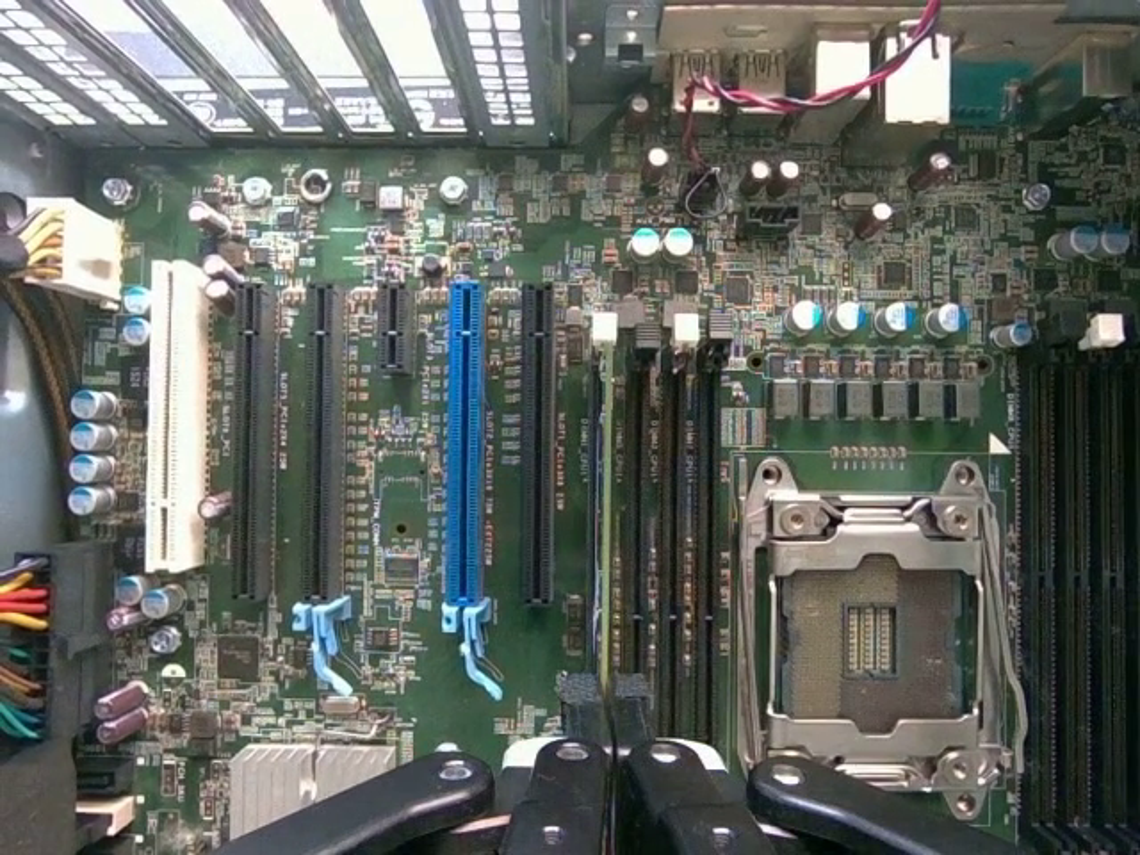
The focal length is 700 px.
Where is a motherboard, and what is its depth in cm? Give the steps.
Location: (410, 535)
Endpoints: (84, 495), (1094, 476)
Size in pixels = √((1094 − 84)² + (495 − 476)²) = 1010 px
True size ≈ 29.1 cm
Depth = focal length × true size ÷ size in pixels = 700 × 29.1 ÷ 1010 = 20.2 cm
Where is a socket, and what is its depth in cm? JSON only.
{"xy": [873, 624], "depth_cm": 20.0}
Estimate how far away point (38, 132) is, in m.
0.196
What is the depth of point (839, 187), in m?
0.206
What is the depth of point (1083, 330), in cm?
18.9
